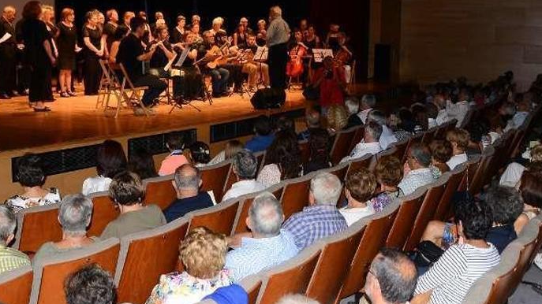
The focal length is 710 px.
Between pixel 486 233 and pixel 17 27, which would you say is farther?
pixel 17 27

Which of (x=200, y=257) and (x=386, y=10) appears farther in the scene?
(x=386, y=10)

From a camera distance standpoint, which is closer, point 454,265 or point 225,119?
point 454,265

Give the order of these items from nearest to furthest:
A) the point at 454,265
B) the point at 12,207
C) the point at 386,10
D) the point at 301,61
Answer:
the point at 454,265, the point at 12,207, the point at 301,61, the point at 386,10

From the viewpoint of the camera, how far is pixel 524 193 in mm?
4312

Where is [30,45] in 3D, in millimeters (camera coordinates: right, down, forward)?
(-3018, -1341, 8851)

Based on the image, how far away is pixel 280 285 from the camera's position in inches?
112

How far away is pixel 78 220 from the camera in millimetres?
3391

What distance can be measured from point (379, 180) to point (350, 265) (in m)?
0.99

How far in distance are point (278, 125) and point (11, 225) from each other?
13.1ft

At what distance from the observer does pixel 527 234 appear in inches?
136

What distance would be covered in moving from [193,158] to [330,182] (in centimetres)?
236

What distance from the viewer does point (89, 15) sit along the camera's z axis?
1028 centimetres

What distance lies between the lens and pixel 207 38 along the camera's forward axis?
12.1m

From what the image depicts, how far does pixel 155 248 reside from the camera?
11.0ft

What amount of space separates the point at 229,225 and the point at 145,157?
145 centimetres

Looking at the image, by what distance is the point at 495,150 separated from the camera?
6296 mm

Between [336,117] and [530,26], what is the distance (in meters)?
9.06

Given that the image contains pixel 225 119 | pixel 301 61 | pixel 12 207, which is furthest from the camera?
pixel 301 61

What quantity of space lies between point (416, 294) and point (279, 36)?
330 inches

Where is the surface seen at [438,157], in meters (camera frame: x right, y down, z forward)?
(1.28, 0.04, 5.47)

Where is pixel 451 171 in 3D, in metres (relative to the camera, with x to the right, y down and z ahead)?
(1.27, 0.14, 5.01)

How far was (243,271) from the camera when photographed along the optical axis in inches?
129
